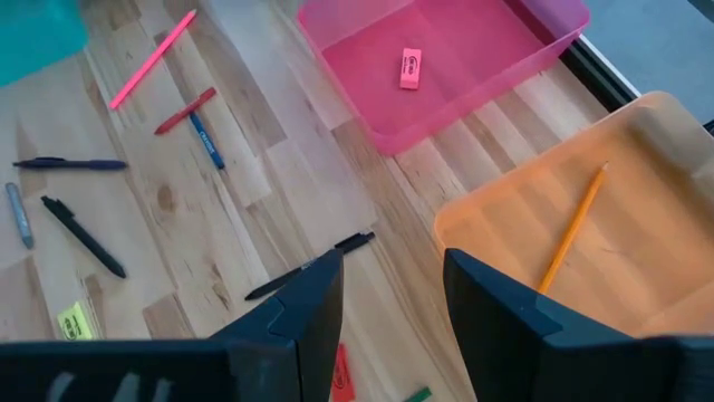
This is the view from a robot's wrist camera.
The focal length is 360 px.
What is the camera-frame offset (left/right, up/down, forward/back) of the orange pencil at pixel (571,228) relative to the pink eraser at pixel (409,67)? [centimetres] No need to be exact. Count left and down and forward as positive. -15, 18, -6
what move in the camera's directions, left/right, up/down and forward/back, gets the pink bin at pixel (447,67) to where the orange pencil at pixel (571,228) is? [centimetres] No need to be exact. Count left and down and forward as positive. -11, 19, -7
